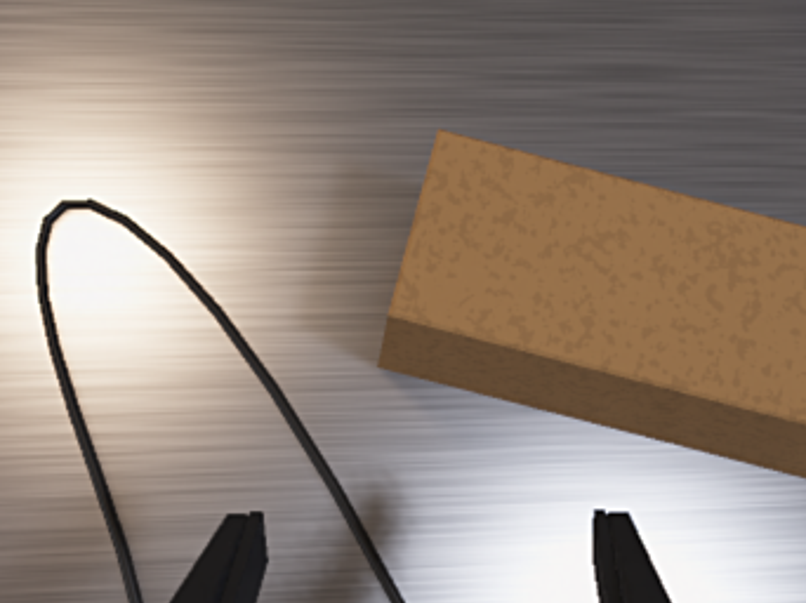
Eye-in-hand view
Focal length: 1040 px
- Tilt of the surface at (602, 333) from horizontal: 0 degrees
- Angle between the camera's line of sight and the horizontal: 75 degrees
